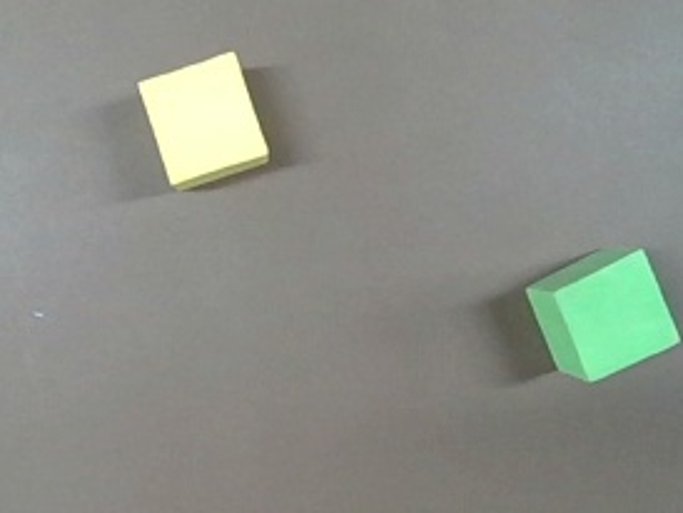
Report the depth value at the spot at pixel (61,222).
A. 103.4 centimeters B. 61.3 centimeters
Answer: B
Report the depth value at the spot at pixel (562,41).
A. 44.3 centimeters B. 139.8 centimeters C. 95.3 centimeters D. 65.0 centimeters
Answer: D
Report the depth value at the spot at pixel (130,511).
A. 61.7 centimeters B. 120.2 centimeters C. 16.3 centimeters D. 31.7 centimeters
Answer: A
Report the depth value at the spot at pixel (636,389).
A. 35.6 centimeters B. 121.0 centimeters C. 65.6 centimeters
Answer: C
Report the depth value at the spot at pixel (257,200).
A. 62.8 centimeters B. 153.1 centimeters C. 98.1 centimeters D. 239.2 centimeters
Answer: A
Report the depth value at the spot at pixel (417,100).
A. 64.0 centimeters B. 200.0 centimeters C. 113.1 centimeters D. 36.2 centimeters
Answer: A
